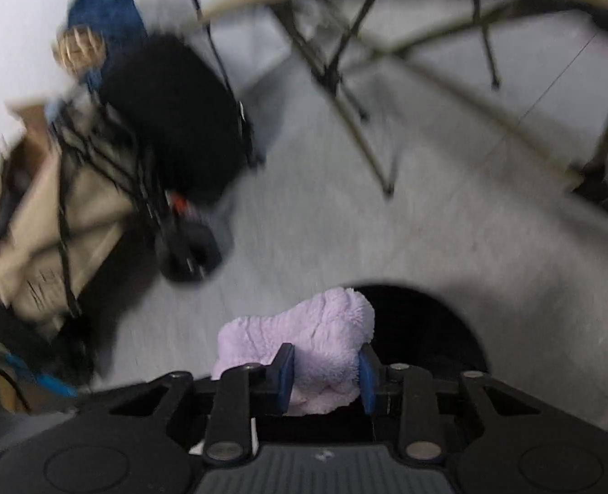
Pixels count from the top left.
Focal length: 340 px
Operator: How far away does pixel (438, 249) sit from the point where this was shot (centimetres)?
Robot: 56.0 cm
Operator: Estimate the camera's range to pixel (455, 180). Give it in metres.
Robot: 0.607 m
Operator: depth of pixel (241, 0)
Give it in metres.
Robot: 0.216 m
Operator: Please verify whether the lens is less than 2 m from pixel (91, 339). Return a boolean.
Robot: true
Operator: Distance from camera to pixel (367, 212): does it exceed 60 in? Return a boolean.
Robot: false
